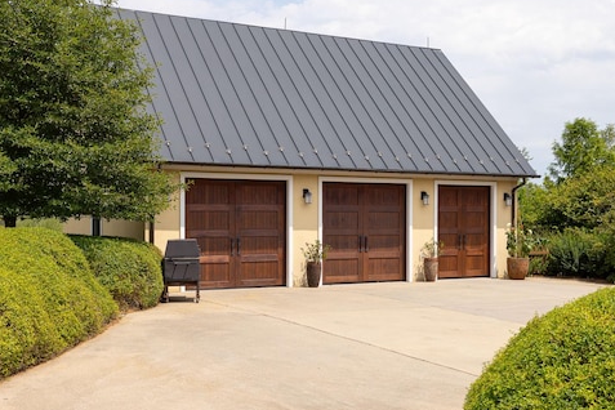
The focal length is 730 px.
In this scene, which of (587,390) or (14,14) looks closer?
(587,390)

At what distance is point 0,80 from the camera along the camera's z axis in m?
11.6

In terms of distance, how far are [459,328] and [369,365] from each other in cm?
307

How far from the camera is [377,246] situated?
17066 mm

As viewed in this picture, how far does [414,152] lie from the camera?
17.2m

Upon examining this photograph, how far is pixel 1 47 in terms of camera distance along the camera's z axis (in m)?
11.5

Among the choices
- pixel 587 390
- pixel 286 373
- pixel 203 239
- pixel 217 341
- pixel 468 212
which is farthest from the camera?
pixel 468 212

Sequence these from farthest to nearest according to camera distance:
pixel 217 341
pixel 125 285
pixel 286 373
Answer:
pixel 125 285, pixel 217 341, pixel 286 373

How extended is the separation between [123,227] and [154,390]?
1001 centimetres

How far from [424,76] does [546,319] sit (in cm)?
1618

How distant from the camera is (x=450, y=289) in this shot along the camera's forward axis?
15741 millimetres

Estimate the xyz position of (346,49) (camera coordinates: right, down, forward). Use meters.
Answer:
(1.07, -4.29, 20.00)

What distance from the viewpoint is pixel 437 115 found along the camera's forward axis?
1892cm

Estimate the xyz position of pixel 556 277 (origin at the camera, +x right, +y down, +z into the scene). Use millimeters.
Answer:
(6682, 1955, 19429)

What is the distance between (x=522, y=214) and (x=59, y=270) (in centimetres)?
1710

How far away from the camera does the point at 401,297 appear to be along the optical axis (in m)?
14.2

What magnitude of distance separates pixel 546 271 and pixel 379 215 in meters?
5.82

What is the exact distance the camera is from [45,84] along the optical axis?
11.7 metres

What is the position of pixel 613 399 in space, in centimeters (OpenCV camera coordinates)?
(169, 107, 399)

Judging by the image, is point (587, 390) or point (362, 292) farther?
point (362, 292)

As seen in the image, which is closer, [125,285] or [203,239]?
[125,285]

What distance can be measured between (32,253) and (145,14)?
33.8 feet

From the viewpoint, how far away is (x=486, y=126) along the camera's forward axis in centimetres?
1919
